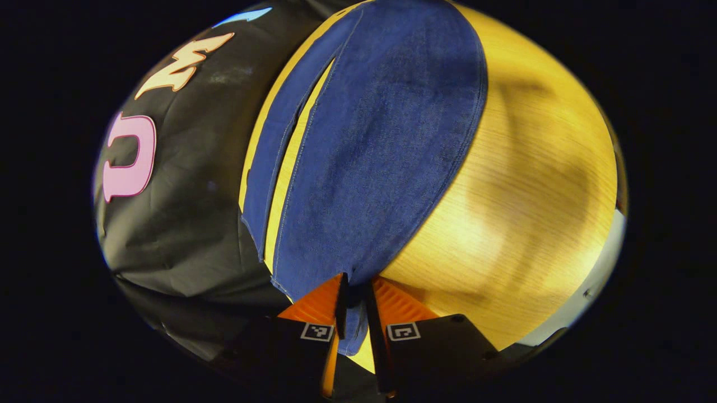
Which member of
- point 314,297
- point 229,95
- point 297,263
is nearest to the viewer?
point 314,297

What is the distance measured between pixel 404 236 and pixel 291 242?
0.474 ft

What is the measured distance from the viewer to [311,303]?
0.089m

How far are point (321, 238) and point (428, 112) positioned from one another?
0.472 ft

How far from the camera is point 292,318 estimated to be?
7.1 centimetres

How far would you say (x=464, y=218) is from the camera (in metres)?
0.082

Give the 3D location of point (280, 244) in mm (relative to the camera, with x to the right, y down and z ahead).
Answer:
(-105, 61, 221)

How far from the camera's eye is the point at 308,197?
0.173 m

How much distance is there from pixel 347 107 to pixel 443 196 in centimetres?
12.1

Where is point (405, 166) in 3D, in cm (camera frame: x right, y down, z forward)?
(2.9, -2.6, 10.4)

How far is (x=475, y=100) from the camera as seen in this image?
0.221 feet

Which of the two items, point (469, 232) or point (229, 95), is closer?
point (469, 232)

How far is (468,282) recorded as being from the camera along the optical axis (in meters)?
0.078

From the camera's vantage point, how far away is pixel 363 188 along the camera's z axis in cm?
12.7

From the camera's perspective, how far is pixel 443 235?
90mm

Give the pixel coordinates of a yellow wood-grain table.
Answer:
(521,184)

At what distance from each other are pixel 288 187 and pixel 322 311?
168mm

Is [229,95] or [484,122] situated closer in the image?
[484,122]
